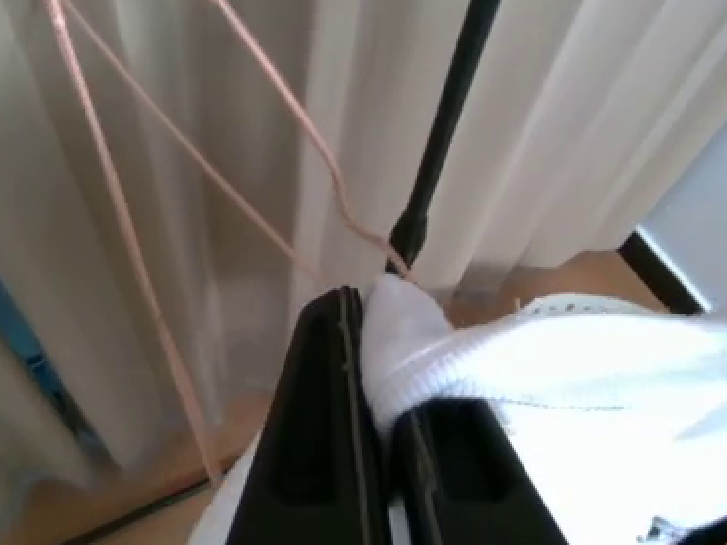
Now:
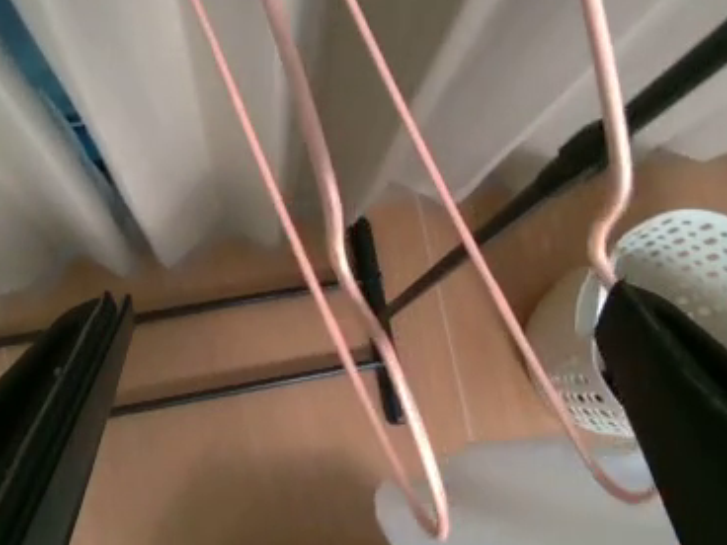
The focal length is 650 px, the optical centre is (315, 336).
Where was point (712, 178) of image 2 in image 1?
[568, 276]
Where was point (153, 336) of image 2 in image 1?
[125, 541]
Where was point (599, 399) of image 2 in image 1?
hidden
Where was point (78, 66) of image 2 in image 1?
[24, 283]
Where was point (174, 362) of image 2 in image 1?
out of view
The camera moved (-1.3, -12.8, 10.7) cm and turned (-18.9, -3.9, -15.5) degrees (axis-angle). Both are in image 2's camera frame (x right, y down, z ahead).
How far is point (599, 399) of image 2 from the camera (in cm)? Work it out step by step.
Match in image 1: hidden, so can't triangulate
Estimated depth ≈ 99.7 cm
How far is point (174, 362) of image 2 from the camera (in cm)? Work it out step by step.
Match in image 1: out of view, so can't triangulate
Estimated depth ≈ 122.0 cm
